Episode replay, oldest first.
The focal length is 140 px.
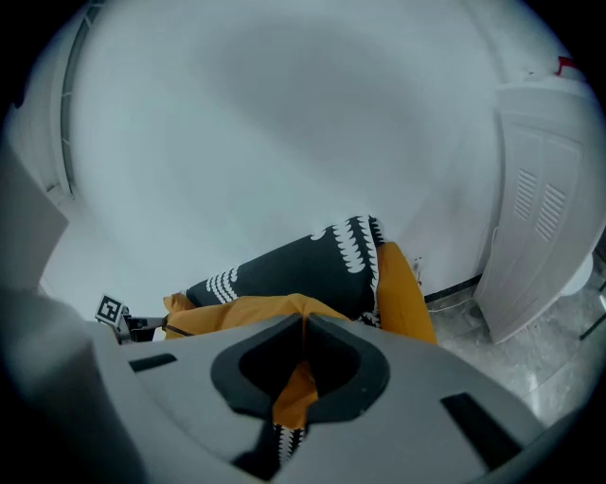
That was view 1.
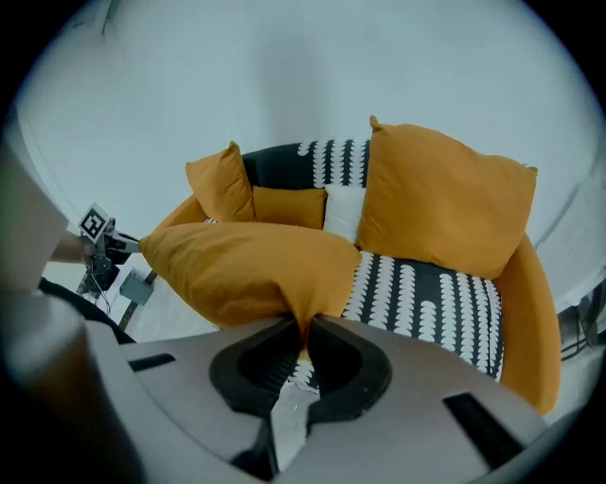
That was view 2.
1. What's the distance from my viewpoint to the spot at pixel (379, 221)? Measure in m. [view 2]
0.355 m
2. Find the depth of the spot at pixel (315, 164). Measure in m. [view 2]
0.487 m
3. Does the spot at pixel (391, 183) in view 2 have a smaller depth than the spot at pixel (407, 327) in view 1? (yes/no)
no
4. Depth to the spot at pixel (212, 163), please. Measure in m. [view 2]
0.496 m
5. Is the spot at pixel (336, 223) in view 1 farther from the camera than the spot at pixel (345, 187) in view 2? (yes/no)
no
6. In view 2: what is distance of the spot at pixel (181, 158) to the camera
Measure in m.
0.818 m
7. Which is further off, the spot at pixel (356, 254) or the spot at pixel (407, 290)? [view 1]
the spot at pixel (356, 254)
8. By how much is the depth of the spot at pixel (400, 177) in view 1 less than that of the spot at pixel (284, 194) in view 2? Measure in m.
0.275 m
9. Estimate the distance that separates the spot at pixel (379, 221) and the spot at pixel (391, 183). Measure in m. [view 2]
0.106 m
